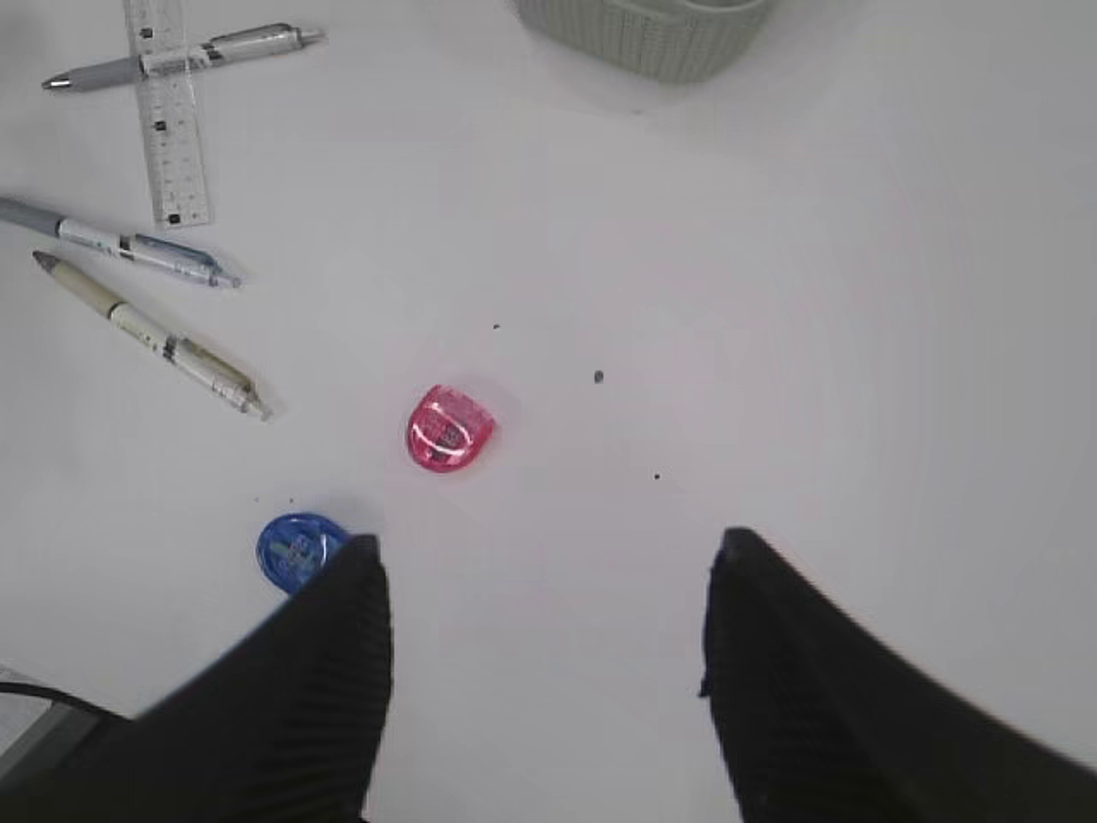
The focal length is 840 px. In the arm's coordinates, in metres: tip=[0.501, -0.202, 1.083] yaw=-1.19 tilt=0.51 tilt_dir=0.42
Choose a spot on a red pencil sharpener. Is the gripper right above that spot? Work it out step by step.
Red pencil sharpener: pixel (451, 427)
Spot straight below the gripper: (546, 477)
Gap right in the image ≈ -0.046 m
Gap up in the image ≈ 0.025 m
Image right, in the arm's axes = (cos(yaw), sin(yaw)) = (cos(-1.19), sin(-1.19)) = (0.372, -0.928)
Image up, in the arm's axes = (-sin(yaw), cos(yaw)) = (0.928, 0.372)
Move = gap right * image right + gap up * image up = -0.046 * (0.372, -0.928) + 0.025 * (0.928, 0.372) = (0.006, 0.052) m
Target = tip + move = (0.501, -0.202) + (0.006, 0.052) = (0.507, -0.150) m
Distance to move = sqrt(0.006^2 + 0.052^2) = 0.052 m
Lined up (within 0.02 m)? 0.052 >= 0.02, so no
